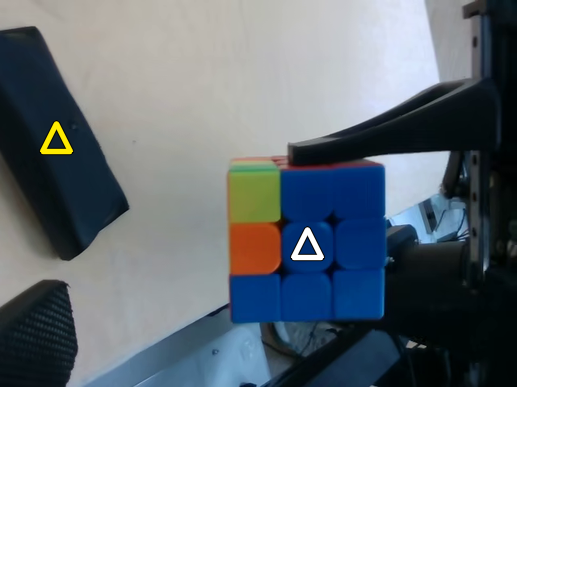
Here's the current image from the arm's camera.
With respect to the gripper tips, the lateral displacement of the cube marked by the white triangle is 1.1 centimeters to the right.
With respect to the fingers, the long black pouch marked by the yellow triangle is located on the left.
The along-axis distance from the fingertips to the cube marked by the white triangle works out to 3.6 centimeters.
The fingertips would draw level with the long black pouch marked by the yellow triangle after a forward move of 25.2 centimeters.
